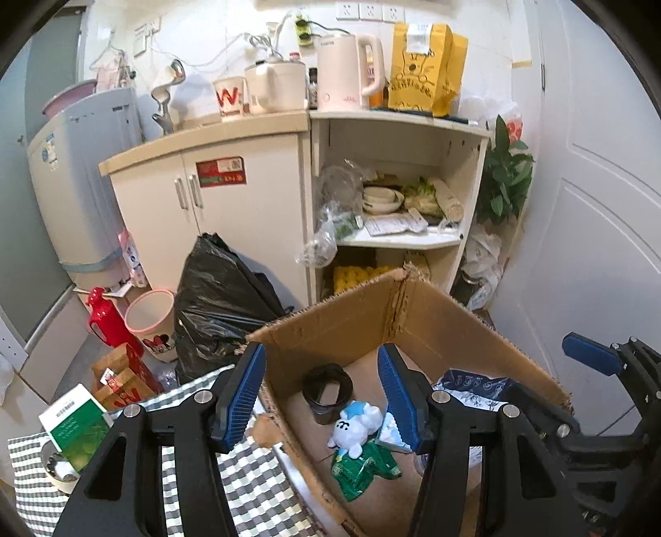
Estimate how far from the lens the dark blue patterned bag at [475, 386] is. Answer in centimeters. ~22.8 centimeters
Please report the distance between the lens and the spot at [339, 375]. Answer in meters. ~0.316 meters
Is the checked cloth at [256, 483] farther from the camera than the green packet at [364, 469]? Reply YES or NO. NO
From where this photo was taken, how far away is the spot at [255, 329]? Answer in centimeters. ~71.5 centimeters
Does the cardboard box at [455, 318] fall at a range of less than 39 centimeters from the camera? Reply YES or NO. YES
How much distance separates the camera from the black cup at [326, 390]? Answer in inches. ~13.2 inches
